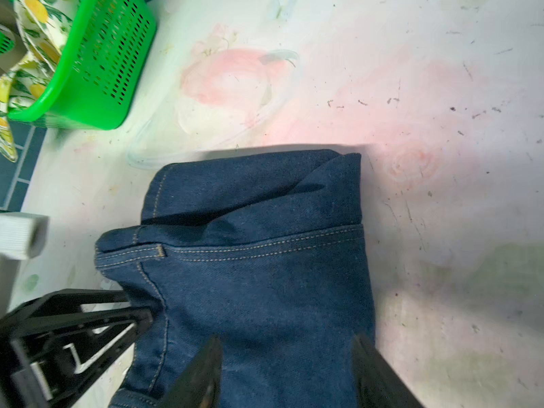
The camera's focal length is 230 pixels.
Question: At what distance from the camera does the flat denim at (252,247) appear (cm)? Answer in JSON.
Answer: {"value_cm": 17}

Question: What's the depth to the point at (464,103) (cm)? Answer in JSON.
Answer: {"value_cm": 18}

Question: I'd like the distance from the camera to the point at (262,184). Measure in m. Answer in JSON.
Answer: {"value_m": 0.20}

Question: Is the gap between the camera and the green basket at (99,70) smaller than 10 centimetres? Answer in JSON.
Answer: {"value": false}

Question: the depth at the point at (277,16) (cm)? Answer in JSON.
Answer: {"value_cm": 29}

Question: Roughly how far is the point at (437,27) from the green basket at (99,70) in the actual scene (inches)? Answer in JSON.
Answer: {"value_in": 16}

